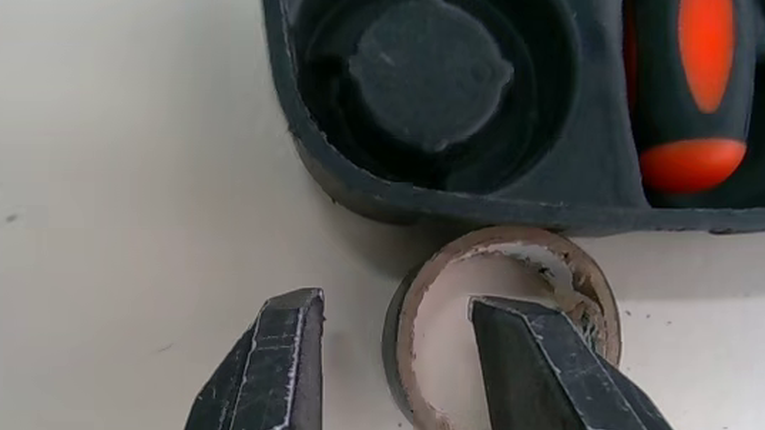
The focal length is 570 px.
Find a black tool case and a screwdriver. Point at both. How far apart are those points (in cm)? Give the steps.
Black tool case: pixel (450, 88), depth ≈ 11.4 cm
Screwdriver: pixel (688, 24), depth ≈ 11.5 cm
Gap across the image ≈ 5.0 cm
Depth gap = 11.5 - 11.4 = 0.1 cm
Total distance = √(gap across the image² + depth gap²) = √(5.0² + 0.1²) = 5.0 cm
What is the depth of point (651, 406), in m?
0.071
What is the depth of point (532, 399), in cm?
8.1
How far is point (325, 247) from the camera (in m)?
0.125
